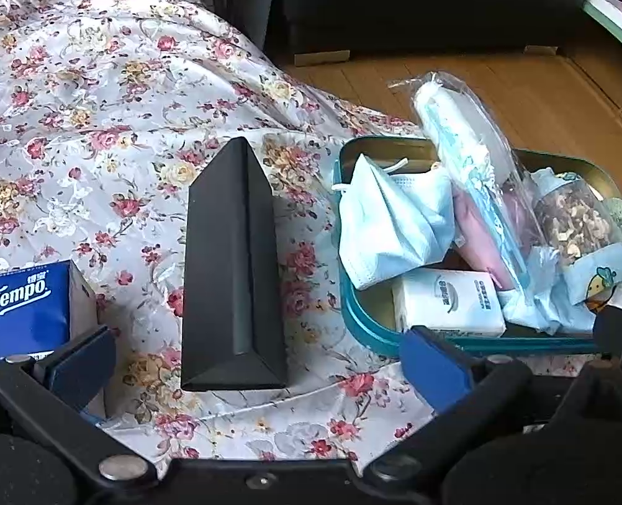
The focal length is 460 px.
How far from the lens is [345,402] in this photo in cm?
27.4

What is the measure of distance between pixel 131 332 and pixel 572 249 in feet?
1.053

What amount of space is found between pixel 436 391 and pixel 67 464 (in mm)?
89

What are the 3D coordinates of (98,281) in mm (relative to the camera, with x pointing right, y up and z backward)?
(-153, -23, -310)

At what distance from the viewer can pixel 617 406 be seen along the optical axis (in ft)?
0.257

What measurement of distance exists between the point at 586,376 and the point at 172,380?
0.803ft

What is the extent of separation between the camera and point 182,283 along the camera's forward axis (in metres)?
0.315

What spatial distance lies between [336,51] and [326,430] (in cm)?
105.8

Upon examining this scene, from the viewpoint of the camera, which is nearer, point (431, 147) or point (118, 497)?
point (118, 497)

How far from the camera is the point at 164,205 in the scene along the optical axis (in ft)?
1.162

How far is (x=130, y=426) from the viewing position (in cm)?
25.5

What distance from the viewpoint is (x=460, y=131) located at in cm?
29.0

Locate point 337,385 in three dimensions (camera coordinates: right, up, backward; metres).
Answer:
(0.017, -0.082, -0.276)

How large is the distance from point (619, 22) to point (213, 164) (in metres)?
1.365

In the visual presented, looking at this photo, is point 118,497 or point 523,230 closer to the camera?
point 118,497

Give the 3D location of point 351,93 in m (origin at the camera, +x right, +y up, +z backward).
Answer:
(0.104, 0.384, -1.077)

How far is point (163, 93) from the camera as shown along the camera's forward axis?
437 millimetres

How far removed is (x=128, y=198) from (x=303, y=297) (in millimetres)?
166

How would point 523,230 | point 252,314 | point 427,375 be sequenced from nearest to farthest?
point 427,375, point 252,314, point 523,230

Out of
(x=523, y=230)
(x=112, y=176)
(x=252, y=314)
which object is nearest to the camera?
(x=252, y=314)

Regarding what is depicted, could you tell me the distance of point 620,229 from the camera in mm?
336

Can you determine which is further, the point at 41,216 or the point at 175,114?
the point at 175,114

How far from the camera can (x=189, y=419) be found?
262 mm
